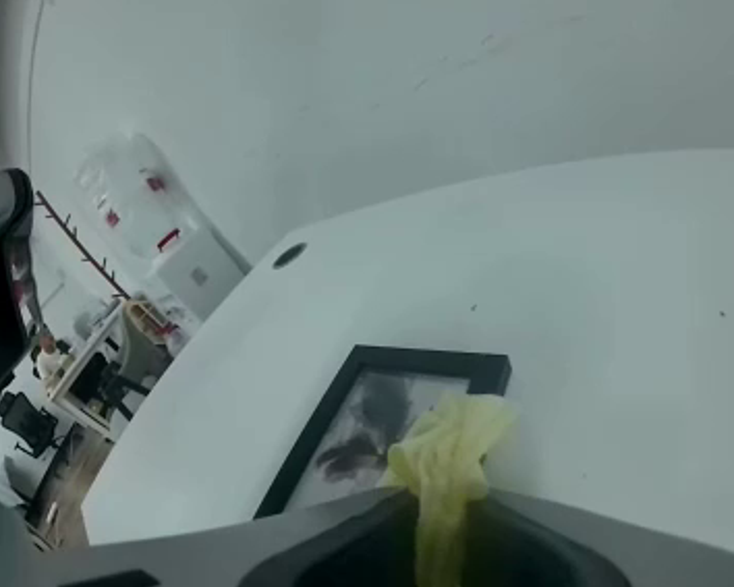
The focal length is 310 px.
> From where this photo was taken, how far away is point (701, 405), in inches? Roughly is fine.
About 3 in
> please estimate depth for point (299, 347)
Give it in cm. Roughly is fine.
About 30 cm
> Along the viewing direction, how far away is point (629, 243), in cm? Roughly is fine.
About 18 cm
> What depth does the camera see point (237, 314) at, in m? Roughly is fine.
About 0.47 m
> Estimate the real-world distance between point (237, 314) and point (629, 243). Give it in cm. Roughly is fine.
About 48 cm
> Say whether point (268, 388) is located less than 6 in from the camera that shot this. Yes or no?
No
